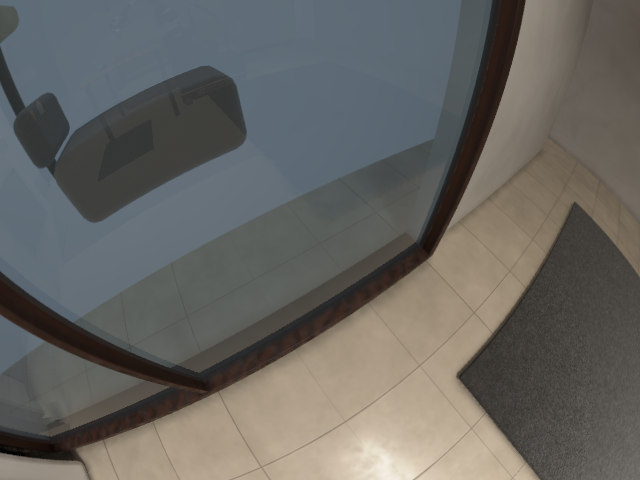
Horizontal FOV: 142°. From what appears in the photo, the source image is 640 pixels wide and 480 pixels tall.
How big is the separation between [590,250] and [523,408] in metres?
1.166

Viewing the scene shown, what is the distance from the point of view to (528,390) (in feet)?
2.108

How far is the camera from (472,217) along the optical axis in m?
1.198

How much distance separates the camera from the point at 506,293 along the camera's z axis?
3.051ft

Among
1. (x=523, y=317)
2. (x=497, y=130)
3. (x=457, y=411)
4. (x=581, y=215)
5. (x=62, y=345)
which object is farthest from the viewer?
(x=581, y=215)

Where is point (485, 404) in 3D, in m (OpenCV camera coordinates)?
(0.589, 0.586, 0.651)

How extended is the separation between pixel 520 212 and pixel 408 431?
1.332 meters

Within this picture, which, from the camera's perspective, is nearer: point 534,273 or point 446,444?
point 446,444

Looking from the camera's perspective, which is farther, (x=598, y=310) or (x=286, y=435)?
(x=598, y=310)

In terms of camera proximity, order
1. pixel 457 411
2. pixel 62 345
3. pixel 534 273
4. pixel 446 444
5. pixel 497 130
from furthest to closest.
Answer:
1. pixel 534 273
2. pixel 497 130
3. pixel 457 411
4. pixel 446 444
5. pixel 62 345

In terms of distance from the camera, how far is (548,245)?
1.062 meters

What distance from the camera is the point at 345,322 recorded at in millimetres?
918

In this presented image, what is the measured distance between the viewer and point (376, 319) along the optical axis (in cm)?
91.8

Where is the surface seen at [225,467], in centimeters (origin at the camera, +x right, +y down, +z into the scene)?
(-32.1, 77.4, 59.1)

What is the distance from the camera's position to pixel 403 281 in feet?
3.302

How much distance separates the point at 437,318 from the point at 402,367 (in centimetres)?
24.1

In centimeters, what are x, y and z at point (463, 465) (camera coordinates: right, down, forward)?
(49.7, 78.1, 54.6)

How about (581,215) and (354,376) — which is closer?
(354,376)

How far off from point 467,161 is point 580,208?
160.9 cm

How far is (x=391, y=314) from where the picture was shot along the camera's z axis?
3.037ft

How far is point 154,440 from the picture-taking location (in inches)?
24.32

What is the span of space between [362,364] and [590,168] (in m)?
2.954

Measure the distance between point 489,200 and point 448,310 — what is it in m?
0.788
